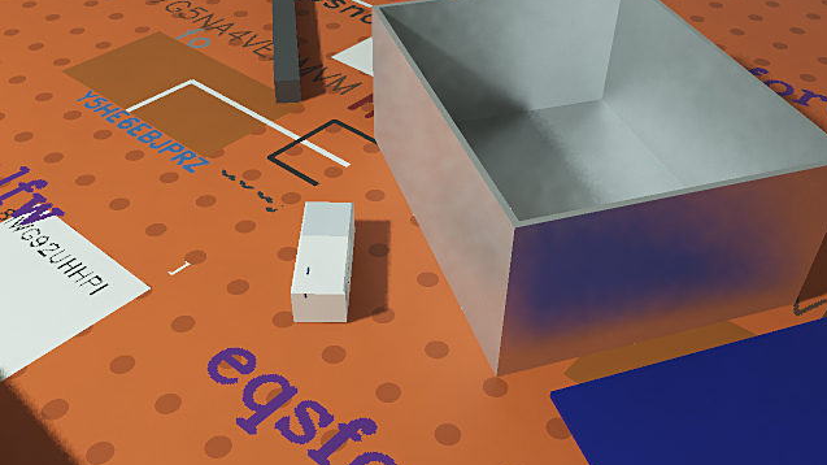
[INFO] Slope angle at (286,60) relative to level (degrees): 0
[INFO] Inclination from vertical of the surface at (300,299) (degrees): 2
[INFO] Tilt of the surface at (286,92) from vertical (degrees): 0
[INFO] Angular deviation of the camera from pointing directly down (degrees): 50
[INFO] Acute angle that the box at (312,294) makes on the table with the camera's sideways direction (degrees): 90
